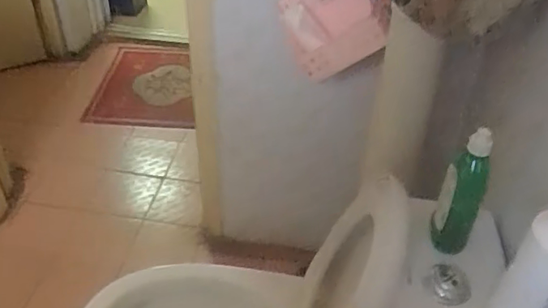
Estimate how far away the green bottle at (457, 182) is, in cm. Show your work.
Edges: (484, 126), (442, 252)
Real size ≈ 18.3 cm
Size in the image = √((484 − 442)² + (252 − 126)²) = 133 px
Focal length ≈ 550 px
Distance from the camera = focal length × real size ÷ size in the image = 550 × 18.3 ÷ 133 = 75.7 cm
